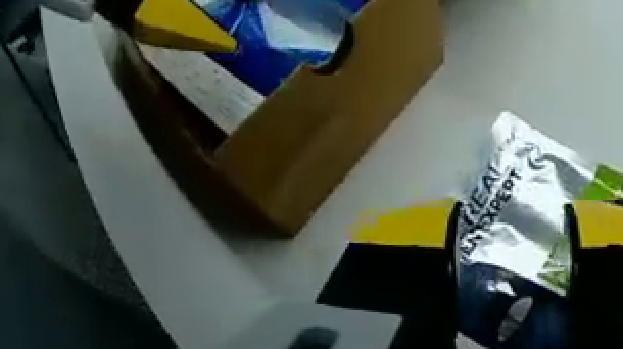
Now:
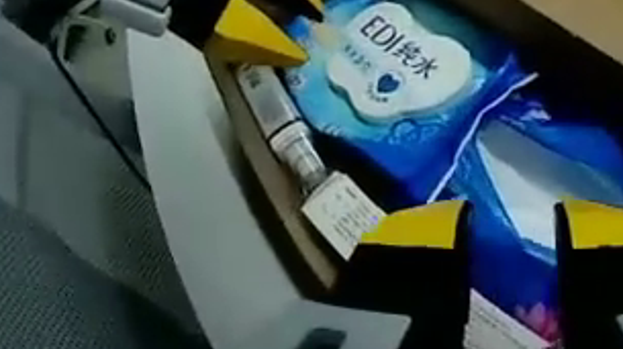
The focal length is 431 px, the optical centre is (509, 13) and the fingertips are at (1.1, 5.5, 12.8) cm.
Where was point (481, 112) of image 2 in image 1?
out of view
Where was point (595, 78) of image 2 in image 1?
out of view
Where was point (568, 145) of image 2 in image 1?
out of view
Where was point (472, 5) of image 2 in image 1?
out of view
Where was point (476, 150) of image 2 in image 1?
[256, 2]
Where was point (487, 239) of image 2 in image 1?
[251, 48]
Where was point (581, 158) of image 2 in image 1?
out of view
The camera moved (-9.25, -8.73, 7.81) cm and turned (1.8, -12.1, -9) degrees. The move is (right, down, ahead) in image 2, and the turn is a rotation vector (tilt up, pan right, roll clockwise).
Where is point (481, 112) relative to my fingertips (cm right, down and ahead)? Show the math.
Same point in image 1: out of view, so can't triangulate
Depth ≈ 21.2 cm
Right of the camera = (x - centre x) × depth / focal length = (481 - 509) × 21.2 / 431 = -1.4 cm
Down from the camera = (y - centre y) × depth / focal length = (112 - 13) × 21.2 / 431 = 4.9 cm
Offset = (right, down, depth) - fingertips = (-1.4, 4.9, 21.2) - (1.1, 5.5, 12.8) = (-2.5, -0.6, 8.4) cm
If I closed now, would that point be between the fingertips? no
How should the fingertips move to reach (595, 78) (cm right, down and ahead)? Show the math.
Same point in image 1: out of view, so can't triangulate
Depth ≈ 20.8 cm
Right of the camera = (x - centre x) × depth / focal length = (595 - 509) × 20.8 / 431 = 4.2 cm
Down from the camera = (y - centre y) × depth / focal length = (78 - 13) × 20.8 / 431 = 3.1 cm
Offset = (right, down, depth) - fingertips = (4.2, 3.1, 20.8) - (1.1, 5.5, 12.8) = (3.1, -2.4, 8.0) cm
If I closed now, would that point be between the fingertips? no
